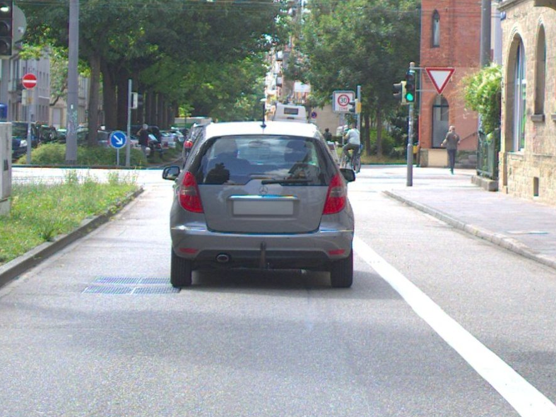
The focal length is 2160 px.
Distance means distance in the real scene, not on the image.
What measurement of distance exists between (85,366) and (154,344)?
1541 millimetres

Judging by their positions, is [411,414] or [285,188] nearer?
[411,414]

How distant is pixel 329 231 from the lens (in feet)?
65.3

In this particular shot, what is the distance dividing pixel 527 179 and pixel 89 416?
41102 millimetres

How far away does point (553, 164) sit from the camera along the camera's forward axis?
46062 millimetres

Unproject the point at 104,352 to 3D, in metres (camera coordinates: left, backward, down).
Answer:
(1.14, -14.28, 0.95)

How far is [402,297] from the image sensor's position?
19631mm

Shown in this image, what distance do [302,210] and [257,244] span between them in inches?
21.1

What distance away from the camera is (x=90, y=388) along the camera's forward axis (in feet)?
40.6

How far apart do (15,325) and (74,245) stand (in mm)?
10096

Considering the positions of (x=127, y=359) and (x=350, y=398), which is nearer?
(x=350, y=398)

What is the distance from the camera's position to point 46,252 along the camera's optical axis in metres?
24.3

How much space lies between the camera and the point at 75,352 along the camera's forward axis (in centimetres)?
1424

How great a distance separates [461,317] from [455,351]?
285cm

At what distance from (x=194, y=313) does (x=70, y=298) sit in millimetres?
1848

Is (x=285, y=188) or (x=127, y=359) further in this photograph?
(x=285, y=188)

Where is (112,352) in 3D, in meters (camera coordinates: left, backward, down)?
(1.09, -14.33, 0.94)

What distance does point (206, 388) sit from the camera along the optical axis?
1226cm

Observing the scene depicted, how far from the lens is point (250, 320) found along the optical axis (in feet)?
55.5

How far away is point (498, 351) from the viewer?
14.9m

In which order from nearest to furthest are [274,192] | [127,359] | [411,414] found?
[411,414] < [127,359] < [274,192]

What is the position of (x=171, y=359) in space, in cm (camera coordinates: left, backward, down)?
(68, -1392, 96)

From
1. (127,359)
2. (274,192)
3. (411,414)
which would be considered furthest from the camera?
(274,192)
